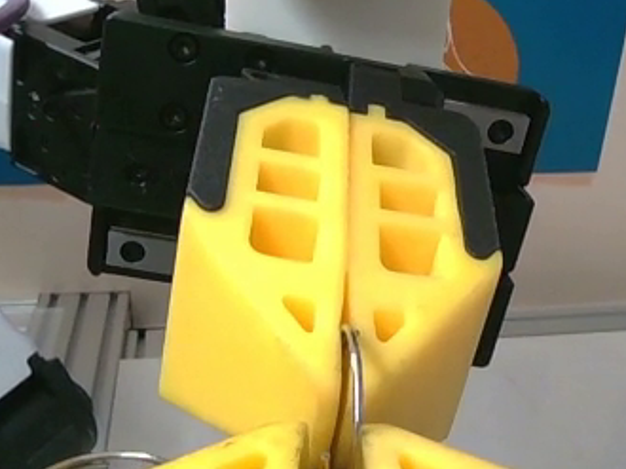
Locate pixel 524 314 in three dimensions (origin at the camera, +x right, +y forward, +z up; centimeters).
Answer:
(23.8, 84.0, -8.9)

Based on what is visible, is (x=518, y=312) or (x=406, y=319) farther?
(x=518, y=312)

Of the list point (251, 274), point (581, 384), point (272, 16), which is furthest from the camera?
point (581, 384)

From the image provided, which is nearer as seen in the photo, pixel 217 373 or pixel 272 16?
pixel 217 373

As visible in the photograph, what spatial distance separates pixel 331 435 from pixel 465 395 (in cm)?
59.8

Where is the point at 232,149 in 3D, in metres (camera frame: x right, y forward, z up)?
(-0.013, 0.121, 0.014)

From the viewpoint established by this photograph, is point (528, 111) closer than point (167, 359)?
No

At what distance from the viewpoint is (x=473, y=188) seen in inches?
4.95

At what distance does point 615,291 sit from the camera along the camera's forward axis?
87.2cm

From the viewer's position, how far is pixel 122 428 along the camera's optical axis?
61.6 cm

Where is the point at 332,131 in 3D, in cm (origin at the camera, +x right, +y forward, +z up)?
(0.3, 12.8, 1.8)

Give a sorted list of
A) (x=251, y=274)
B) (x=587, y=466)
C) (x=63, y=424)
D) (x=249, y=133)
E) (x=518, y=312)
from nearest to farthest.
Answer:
(x=251, y=274), (x=249, y=133), (x=63, y=424), (x=587, y=466), (x=518, y=312)

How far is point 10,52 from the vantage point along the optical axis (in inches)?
10.28

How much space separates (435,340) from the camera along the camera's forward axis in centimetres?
10.4

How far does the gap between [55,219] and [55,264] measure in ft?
0.172

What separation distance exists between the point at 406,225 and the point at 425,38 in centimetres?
6.7

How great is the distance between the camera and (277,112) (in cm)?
12.9

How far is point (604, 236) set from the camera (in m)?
0.829

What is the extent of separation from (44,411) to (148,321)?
343mm

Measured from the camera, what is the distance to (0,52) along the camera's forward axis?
0.262 meters

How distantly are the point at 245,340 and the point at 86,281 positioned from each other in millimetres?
703

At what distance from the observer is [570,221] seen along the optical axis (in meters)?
0.811

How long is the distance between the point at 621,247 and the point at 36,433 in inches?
25.97
